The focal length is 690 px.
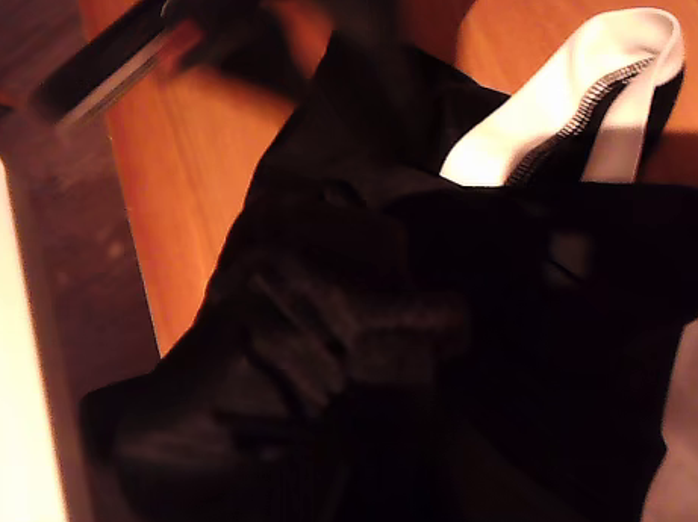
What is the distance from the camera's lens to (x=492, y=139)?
0.312 meters

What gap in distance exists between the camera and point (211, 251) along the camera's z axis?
0.387 meters

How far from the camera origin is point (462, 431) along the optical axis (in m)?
0.103

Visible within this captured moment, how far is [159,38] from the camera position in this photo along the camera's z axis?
219 millimetres

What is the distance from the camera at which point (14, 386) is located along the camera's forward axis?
416 mm

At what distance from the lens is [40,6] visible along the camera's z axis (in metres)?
1.739

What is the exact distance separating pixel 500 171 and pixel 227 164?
164mm

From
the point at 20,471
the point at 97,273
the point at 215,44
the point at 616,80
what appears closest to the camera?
the point at 215,44

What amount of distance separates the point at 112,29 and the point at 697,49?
245 mm

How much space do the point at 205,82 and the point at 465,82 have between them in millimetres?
164

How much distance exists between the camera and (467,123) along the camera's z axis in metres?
0.322

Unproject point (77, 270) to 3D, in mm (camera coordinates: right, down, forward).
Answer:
(-579, 19, 1505)

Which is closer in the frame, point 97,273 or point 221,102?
point 221,102

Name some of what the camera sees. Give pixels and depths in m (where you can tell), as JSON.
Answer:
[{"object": "white band", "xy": [591, 93]}, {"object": "table", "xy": [232, 174], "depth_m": 0.392}, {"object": "hanging shorts", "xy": [458, 310]}]

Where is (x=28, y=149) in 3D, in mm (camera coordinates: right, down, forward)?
(-750, -264, 1648)

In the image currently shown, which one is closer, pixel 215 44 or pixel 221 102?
pixel 215 44

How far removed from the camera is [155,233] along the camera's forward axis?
0.407m

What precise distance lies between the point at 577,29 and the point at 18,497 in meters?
0.389
